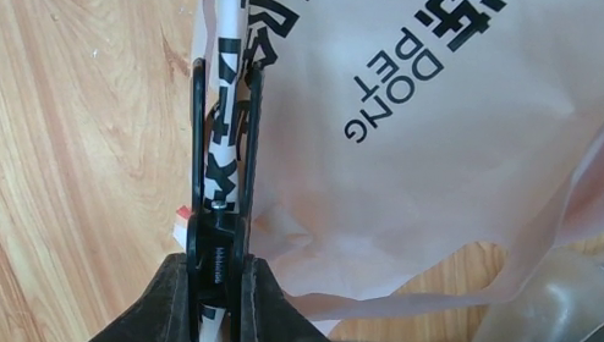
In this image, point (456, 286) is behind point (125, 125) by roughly 52 millimetres.
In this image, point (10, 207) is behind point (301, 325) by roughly 201 millimetres.
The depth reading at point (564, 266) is 306 millimetres.
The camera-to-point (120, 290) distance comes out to 319 millimetres.
